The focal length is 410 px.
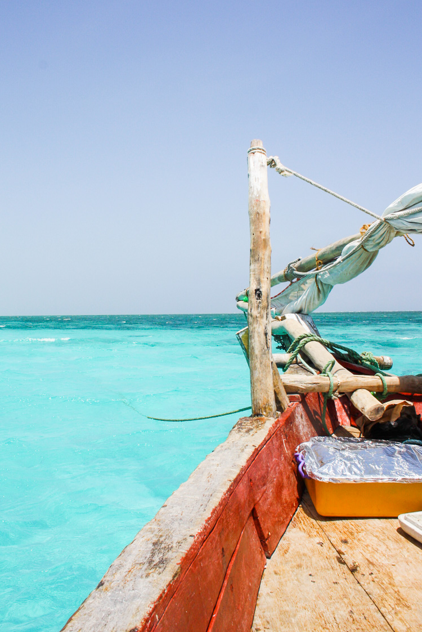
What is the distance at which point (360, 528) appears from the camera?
2632mm

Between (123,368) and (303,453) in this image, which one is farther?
(123,368)

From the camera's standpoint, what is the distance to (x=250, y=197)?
11.3ft

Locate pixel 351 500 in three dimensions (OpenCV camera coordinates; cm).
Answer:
(89, 117, 269)

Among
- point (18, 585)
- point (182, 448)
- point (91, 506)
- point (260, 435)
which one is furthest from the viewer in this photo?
point (182, 448)

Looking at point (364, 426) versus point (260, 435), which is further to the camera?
point (364, 426)

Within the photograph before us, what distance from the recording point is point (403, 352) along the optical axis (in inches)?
881

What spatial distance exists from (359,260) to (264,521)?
347 cm

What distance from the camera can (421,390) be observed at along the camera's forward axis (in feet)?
12.7

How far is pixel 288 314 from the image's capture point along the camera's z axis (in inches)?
247

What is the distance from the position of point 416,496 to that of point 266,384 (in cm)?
118

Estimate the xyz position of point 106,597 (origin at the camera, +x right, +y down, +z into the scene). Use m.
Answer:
(-0.30, 0.80, 1.20)

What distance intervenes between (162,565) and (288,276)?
5467 millimetres

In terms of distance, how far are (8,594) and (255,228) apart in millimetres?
4148

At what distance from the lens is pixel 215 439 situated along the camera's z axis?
858 cm

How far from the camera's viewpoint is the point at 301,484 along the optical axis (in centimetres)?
310

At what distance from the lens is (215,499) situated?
1785 mm

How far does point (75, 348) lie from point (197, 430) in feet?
56.3

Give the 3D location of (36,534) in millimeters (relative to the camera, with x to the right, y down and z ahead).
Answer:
(-2127, 2661, 5034)

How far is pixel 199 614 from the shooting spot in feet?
4.59

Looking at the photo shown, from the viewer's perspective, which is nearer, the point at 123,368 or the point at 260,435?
the point at 260,435

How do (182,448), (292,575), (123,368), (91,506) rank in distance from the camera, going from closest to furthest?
1. (292,575)
2. (91,506)
3. (182,448)
4. (123,368)

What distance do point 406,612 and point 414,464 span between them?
1.01 metres
